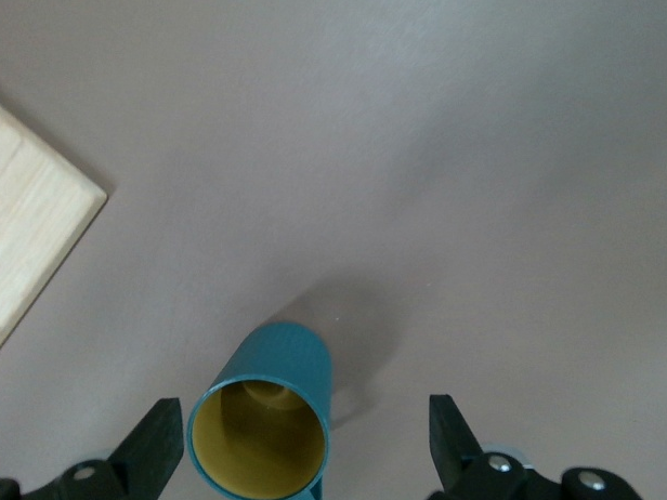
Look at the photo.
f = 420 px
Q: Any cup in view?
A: Yes
